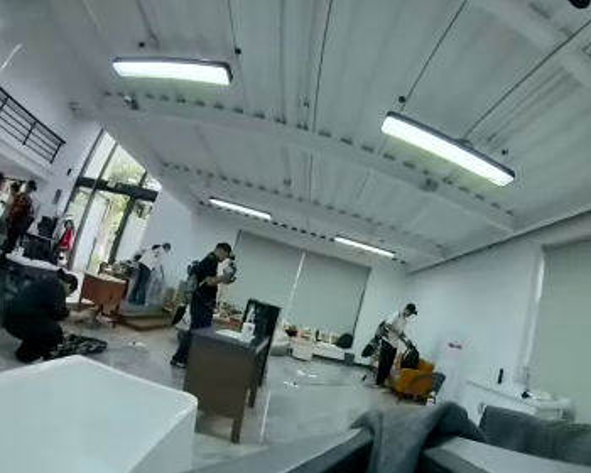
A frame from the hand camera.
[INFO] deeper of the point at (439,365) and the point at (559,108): The point at (439,365)
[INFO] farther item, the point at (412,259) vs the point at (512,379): The point at (412,259)
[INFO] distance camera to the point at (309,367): 4.55m
